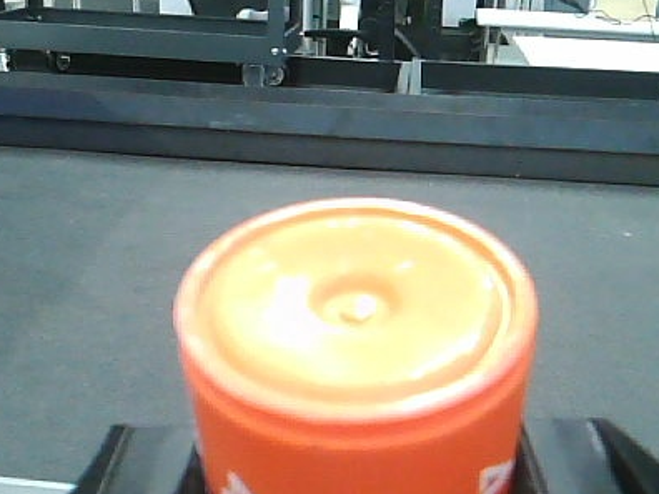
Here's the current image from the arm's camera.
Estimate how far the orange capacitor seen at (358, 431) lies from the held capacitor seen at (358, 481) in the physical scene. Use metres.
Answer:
~0.007m
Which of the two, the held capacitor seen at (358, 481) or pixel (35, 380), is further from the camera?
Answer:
Pixel (35, 380)
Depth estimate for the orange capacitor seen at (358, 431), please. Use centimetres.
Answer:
~8.4cm
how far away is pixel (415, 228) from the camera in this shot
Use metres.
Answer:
~0.106m
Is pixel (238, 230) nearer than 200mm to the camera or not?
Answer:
Yes
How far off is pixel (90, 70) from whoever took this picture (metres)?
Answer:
~1.892m
